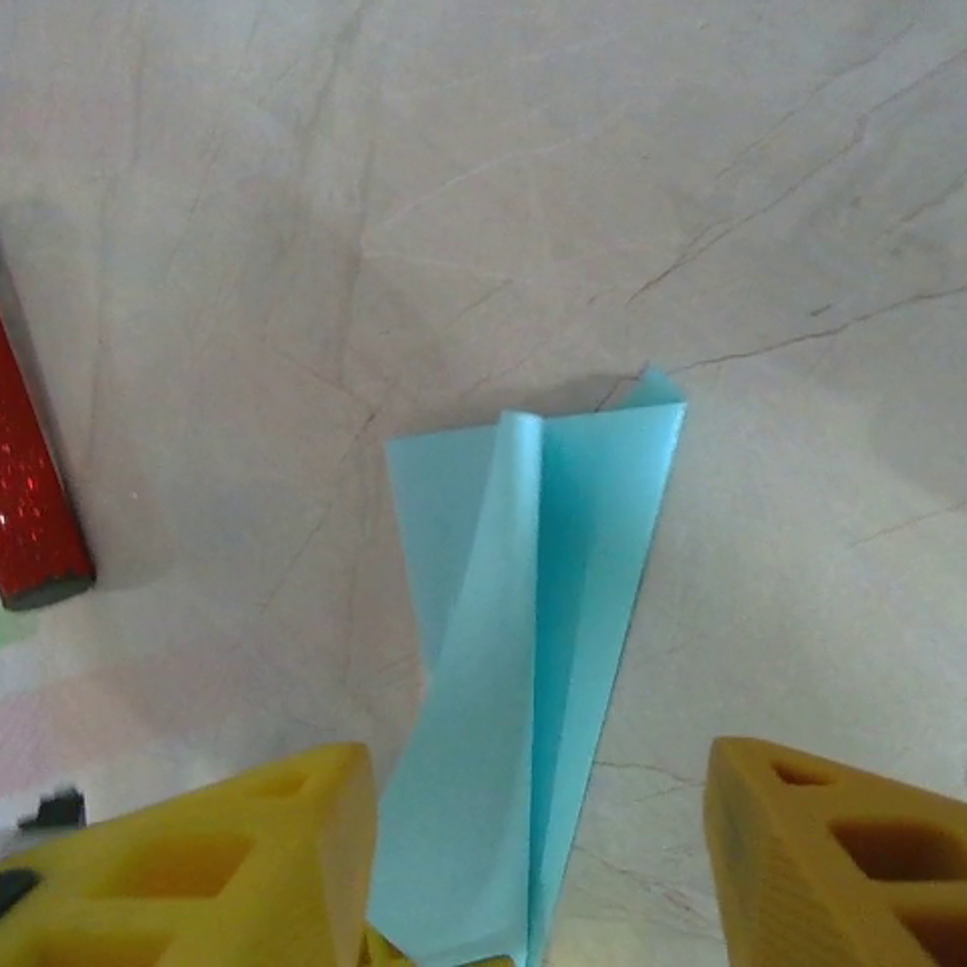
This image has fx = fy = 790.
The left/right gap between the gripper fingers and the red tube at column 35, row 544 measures 0.231 m to the left.
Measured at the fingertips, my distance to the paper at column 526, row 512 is 0.091 m.
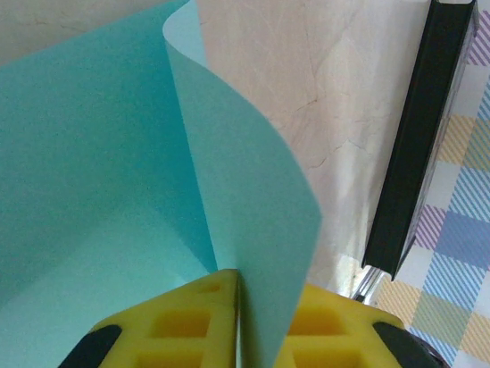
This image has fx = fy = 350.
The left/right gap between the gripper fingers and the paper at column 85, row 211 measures 0.043 m to the left.
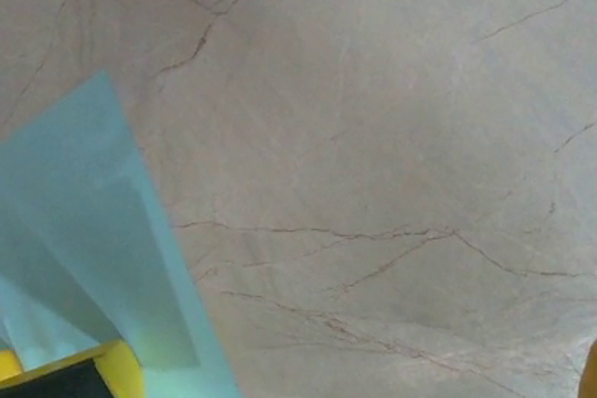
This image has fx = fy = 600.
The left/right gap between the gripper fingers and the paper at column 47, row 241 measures 0.096 m to the left.
